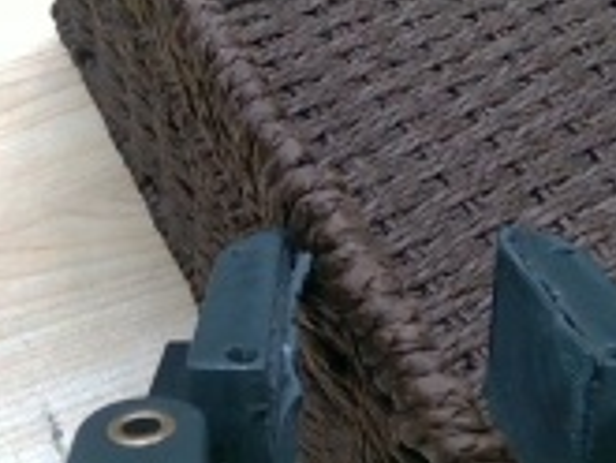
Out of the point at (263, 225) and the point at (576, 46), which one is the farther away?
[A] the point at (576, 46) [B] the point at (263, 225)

A

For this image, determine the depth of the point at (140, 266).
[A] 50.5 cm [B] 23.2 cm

B

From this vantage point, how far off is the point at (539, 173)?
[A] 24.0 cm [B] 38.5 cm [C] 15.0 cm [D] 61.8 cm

A

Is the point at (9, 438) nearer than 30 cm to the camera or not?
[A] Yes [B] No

A

